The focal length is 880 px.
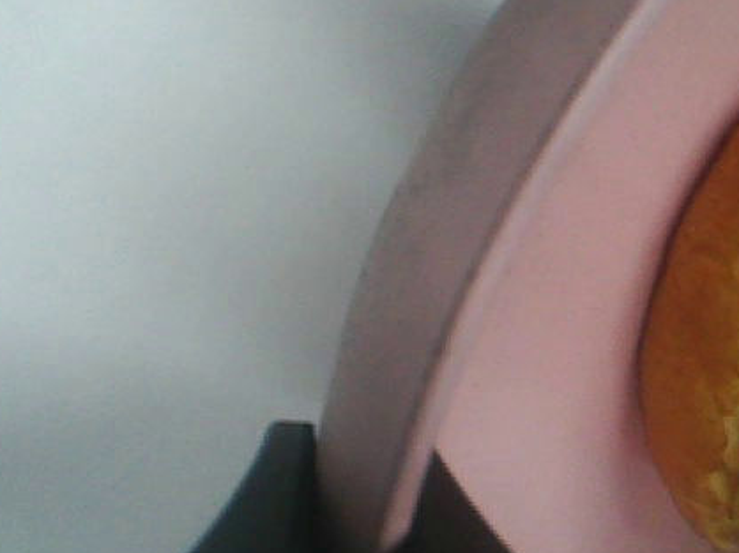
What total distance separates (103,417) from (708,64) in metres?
0.151

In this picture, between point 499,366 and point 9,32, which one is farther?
point 9,32

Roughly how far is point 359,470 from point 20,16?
0.446 ft

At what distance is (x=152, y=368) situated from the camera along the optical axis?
0.700ft

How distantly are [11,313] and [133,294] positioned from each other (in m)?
0.028

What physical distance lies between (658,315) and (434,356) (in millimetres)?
83

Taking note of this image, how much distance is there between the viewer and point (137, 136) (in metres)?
0.199

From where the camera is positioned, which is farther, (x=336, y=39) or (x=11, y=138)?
(x=336, y=39)

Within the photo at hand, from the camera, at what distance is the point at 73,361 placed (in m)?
0.201

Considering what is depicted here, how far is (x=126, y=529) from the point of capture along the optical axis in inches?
8.59

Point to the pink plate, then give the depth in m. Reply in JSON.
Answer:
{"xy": [517, 311], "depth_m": 0.130}

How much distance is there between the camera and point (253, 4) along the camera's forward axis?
0.211 meters

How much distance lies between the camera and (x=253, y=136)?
218 millimetres

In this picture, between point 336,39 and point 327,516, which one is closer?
point 327,516

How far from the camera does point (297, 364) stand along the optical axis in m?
0.240

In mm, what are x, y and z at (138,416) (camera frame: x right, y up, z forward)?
(-56, -34, 214)

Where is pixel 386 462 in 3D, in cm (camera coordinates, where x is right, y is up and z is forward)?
(0.2, -1.8, 8.5)

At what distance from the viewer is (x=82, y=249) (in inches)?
7.74
